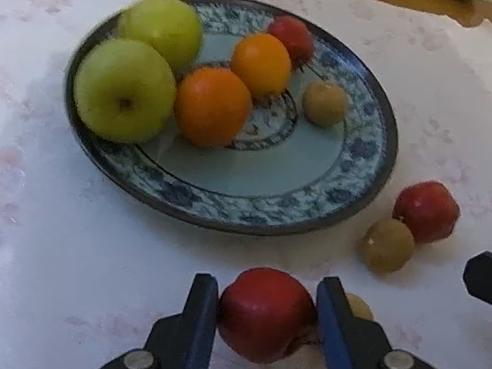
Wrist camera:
| distance from camera to the red fruit at pixel (267,309) | 11.2 cm |
| the small brown fruit at pixel (387,246) span across | 2.4 cm |
| estimated width of the red fruit at pixel (267,309) | 2.8 cm |
